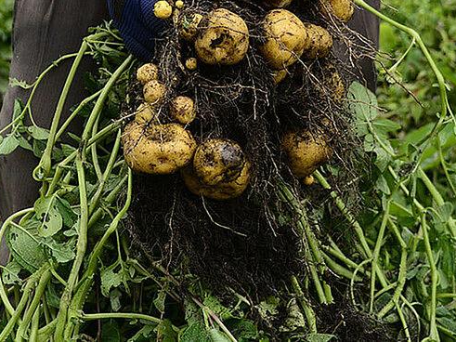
Measured from the camera, the small potato near (157, 148) is 4.6 ft away.
Between the dark pants and the potato cluster, the greater distance from the camera belongs to the dark pants.
The actual length of the small potato near (157, 148) is close to 0.2 ft.
